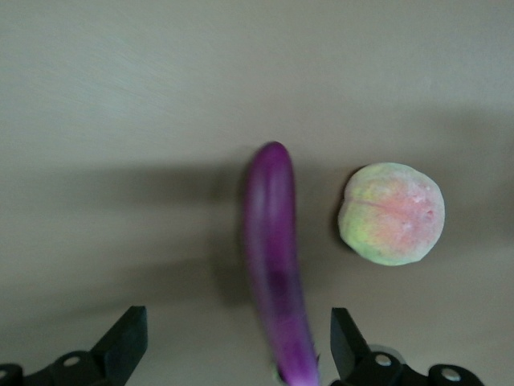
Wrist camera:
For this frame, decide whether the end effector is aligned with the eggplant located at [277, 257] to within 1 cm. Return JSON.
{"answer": false}
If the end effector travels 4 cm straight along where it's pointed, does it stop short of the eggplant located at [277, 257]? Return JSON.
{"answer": true}
